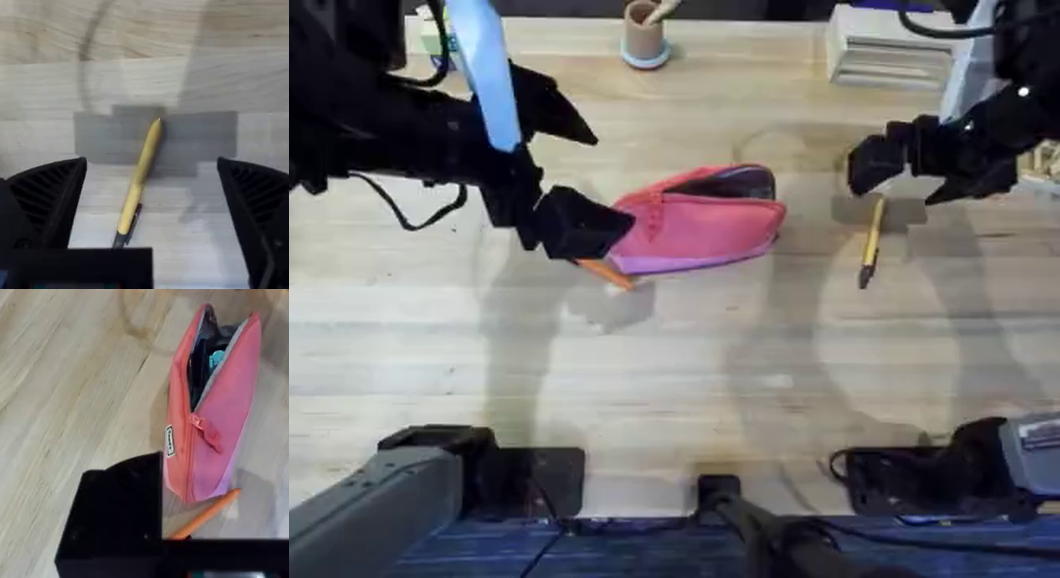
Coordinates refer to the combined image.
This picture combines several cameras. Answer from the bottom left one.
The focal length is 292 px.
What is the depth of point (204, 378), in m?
0.36
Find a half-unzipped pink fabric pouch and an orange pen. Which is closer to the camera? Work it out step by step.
Half-unzipped pink fabric pouch: at (217, 409), depth ≈ 31.5 cm
Orange pen: at (205, 515), depth ≈ 35.2 cm
Compare the depths: 31.5 < 35.2
Answer: half-unzipped pink fabric pouch
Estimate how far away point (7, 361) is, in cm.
40.9
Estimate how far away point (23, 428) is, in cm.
38.4
